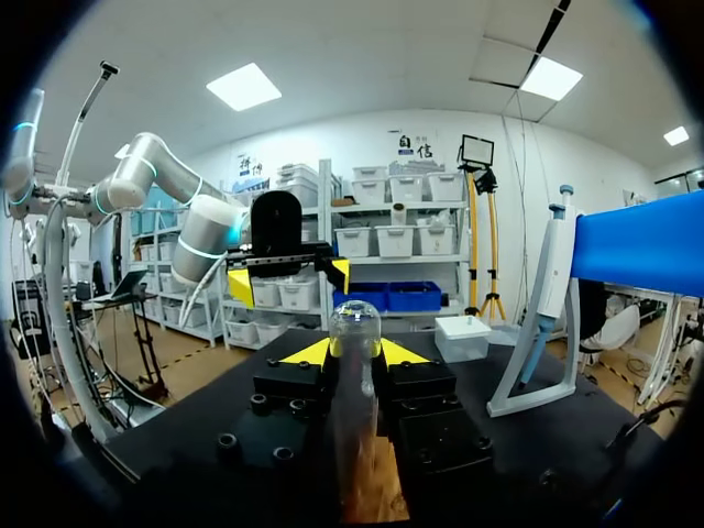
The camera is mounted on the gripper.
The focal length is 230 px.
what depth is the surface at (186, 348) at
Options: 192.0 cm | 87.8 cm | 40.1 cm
192.0 cm
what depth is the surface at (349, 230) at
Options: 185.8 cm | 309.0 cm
185.8 cm
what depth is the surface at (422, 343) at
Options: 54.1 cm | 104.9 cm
54.1 cm
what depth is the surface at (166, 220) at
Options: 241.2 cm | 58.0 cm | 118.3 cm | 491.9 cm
241.2 cm
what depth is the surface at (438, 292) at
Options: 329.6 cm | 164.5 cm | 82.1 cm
164.5 cm
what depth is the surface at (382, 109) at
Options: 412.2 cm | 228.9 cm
228.9 cm
